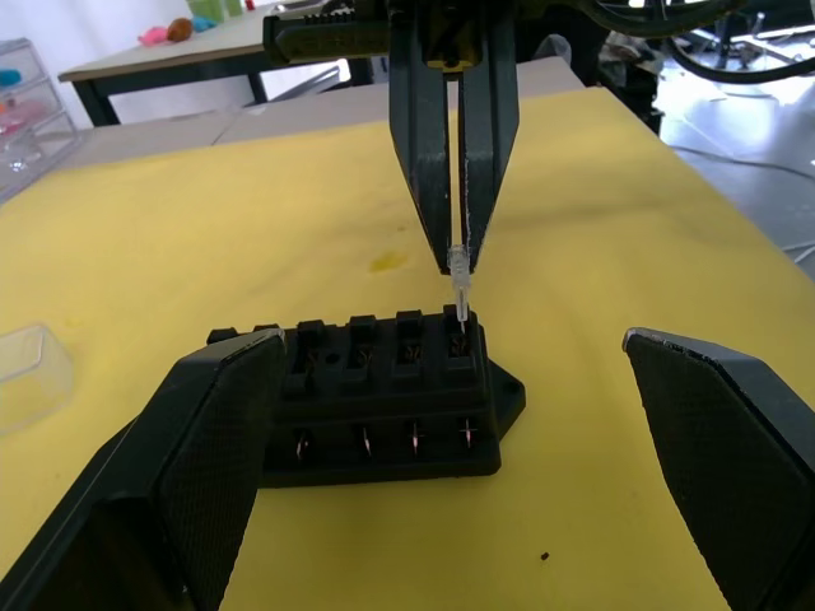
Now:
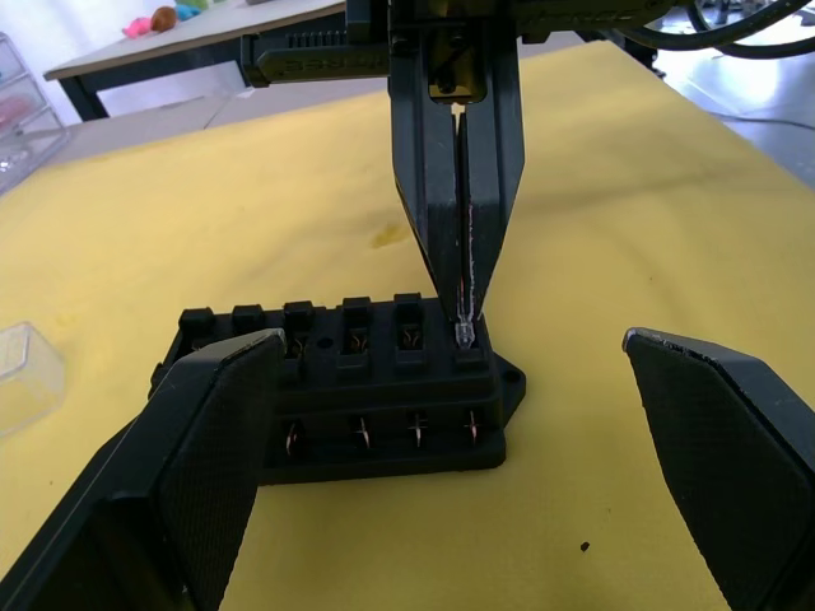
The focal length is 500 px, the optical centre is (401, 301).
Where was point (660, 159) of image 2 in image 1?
[650, 203]
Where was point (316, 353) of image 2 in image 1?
[320, 369]
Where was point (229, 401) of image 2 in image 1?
on the gripper
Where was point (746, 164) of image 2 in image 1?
[729, 214]
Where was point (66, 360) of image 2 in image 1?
[75, 362]
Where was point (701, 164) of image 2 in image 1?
[687, 211]
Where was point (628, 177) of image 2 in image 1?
[619, 219]
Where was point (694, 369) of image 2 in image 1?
on the gripper
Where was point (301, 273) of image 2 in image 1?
[305, 291]
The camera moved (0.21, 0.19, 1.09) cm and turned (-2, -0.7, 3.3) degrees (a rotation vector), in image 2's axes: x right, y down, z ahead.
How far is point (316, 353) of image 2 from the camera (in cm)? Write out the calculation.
In image 1: (320, 369)
Lens distortion: small
With the camera's turn undone = (320, 369) rotated by (2, 0.7, -3.3) degrees = (330, 356)
Disparity in x = 330 - 316 = 14 px
Pixels from centre = 330 - 401 = -71 px
Depth = (focal length · move right - pixels from centre · move ahead) / disparity = (500 · 0.21 - (-71) · 1.09) / 14 = (105 - (-77.39)) / 14 = 182.39 / 14 = 13.0 cm
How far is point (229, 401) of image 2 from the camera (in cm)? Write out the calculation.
In image 1: it moves with the camera, so can't triangulate
Depth ≈ 7.4 cm
